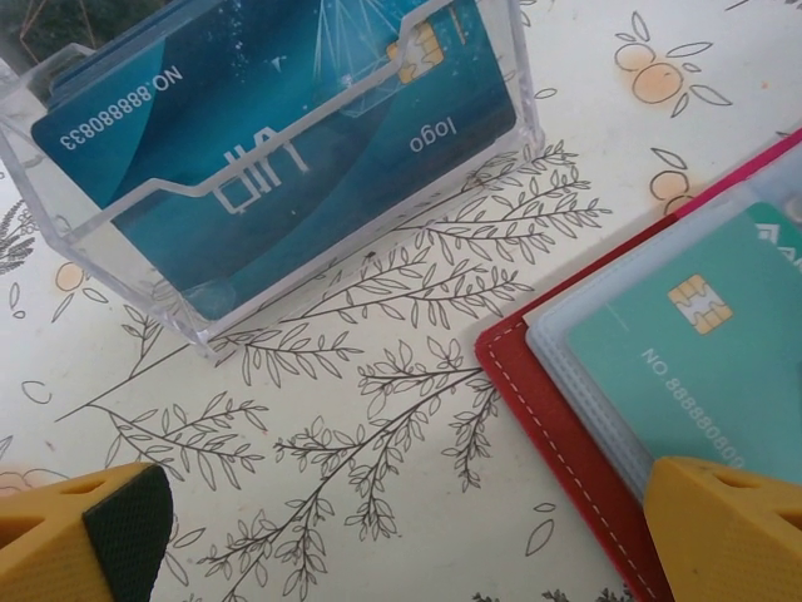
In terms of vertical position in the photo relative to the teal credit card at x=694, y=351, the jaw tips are further down.
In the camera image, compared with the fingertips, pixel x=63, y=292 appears higher.
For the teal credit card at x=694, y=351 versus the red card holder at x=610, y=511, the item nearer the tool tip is the red card holder.
